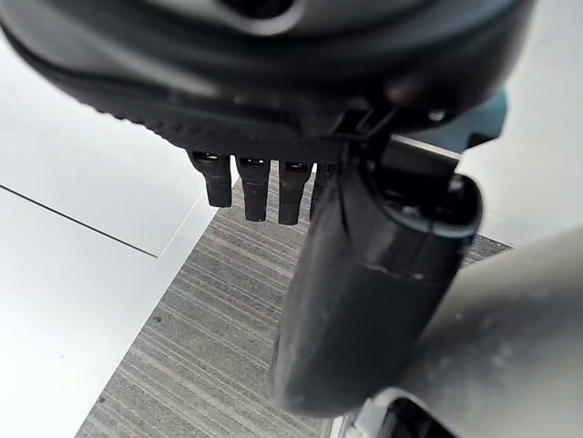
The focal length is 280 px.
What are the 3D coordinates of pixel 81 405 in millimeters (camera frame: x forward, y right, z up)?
(604, -497, -393)

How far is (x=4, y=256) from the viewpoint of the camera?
0.359 meters

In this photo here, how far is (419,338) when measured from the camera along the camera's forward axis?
0.064 meters

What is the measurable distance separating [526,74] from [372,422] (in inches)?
14.90

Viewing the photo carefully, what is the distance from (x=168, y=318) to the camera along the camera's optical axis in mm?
681

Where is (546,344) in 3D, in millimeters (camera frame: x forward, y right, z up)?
(81, 71, -34)

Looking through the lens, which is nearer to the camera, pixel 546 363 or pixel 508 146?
pixel 546 363

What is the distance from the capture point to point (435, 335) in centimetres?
8.4

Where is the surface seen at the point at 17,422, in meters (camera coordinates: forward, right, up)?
(0.475, -0.519, -0.351)

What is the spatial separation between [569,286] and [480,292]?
0.078 feet

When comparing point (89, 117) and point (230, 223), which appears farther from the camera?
point (230, 223)

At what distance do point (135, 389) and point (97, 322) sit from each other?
0.202 m

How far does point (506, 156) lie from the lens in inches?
16.34

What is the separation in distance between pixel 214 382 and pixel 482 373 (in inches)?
26.15

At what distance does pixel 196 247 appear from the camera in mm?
737

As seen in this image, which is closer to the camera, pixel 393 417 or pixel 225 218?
pixel 393 417

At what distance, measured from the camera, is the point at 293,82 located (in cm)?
4.8

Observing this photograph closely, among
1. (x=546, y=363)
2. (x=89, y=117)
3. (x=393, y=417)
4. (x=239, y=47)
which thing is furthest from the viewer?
(x=89, y=117)

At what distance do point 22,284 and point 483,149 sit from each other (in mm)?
714

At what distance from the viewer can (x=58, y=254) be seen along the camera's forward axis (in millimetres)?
425

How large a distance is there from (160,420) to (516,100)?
0.857 m

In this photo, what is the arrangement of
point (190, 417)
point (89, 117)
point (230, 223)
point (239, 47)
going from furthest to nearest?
point (230, 223)
point (190, 417)
point (89, 117)
point (239, 47)

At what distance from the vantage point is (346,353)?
0.058m
